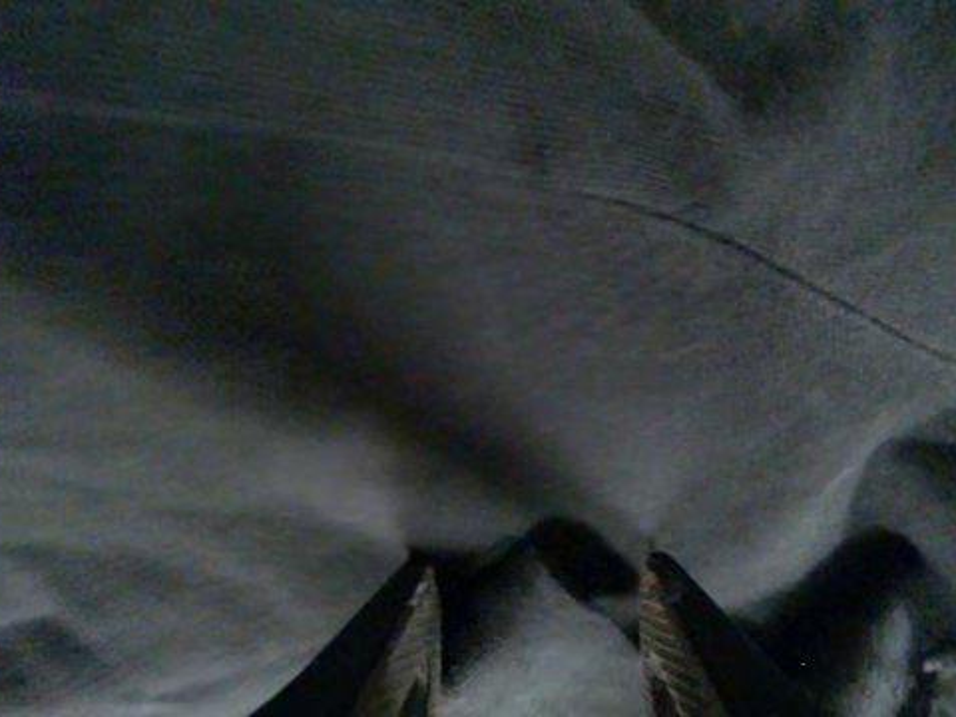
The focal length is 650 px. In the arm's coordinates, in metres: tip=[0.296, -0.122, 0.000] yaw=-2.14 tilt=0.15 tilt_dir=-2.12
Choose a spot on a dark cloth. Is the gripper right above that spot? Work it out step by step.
Dark cloth: pixel (395, 277)
Going straight down, the gripper lands at: (538, 588)
Error right in the picture ≈ -0.016 m
Error up in the picture ≈ 0.051 m
Picture right, in the arm's axes = (cos(yaw), sin(yaw)) = (cos(-2.14), sin(-2.14)) = (-0.539, -0.842)
Picture up, in the arm's axes = (-sin(yaw), cos(yaw)) = (0.842, -0.539)
Move = error right * picture right + error up * picture up = -0.016 * (-0.539, -0.842) + 0.051 * (0.842, -0.539) = (0.052, -0.014) m
New position = tip + move = (0.296, -0.122) + (0.052, -0.014) = (0.348, -0.136) m
Distance to move = sqrt(0.052^2 + (-0.014)^2) = 0.054 m
Lined up (within 0.02 m)? 0.054 >= 0.02, so no
